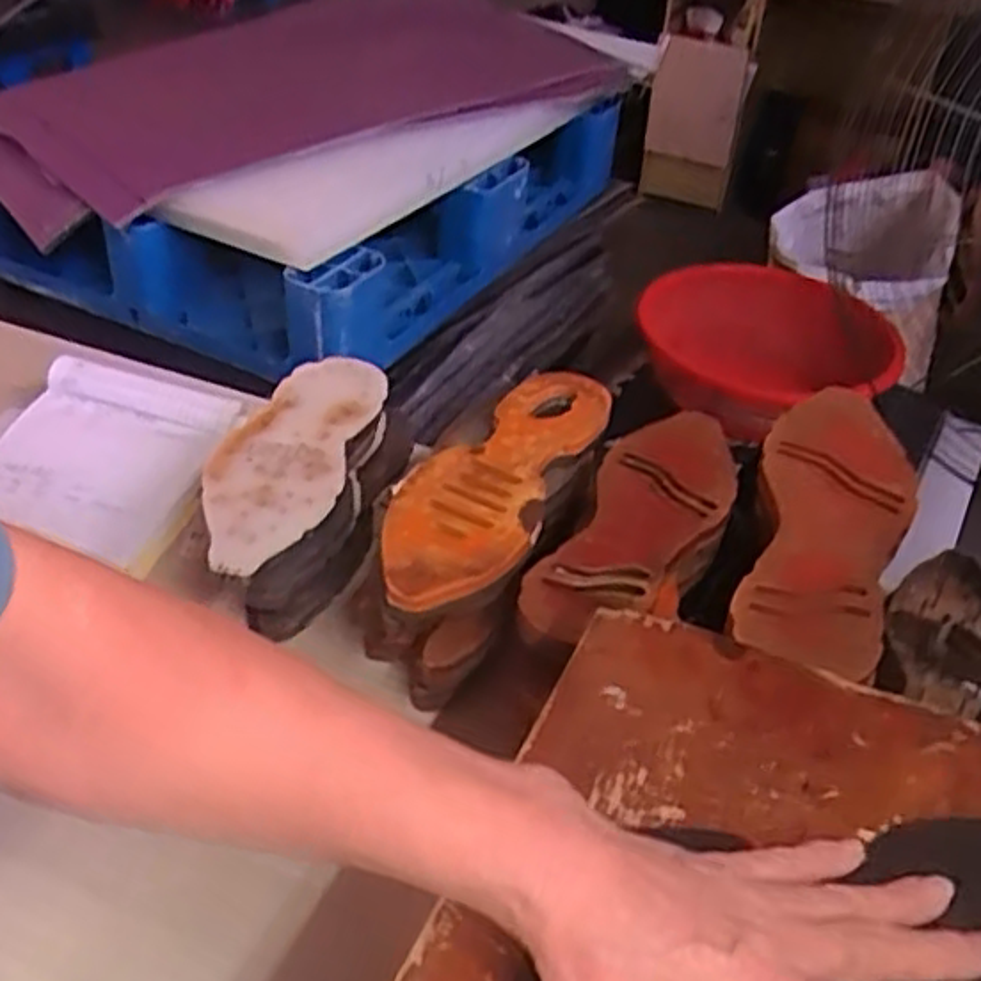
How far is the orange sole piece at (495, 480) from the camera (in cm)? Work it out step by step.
Opposite edges: (383, 585), (612, 401)
Real span: about 21.7 cm
Span in pixels = sqrt((612 - 383)^2 + (585 - 401)^2) = 294 px
Focal length: about 1000 px
Depth = focal length * real span / span in pixels = 1000 * 21.7 / 294 = 73.8 cm
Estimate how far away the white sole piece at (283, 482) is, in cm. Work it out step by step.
Opposite edges: (207, 553), (387, 380)
Real span: about 19.8 cm
Span in pixels = sqrt((387 - 207)^2 + (553 - 380)^2) = 250 px
Depth = focal length * real span / span in pixels = 1000 * 19.8 / 250 = 79.2 cm
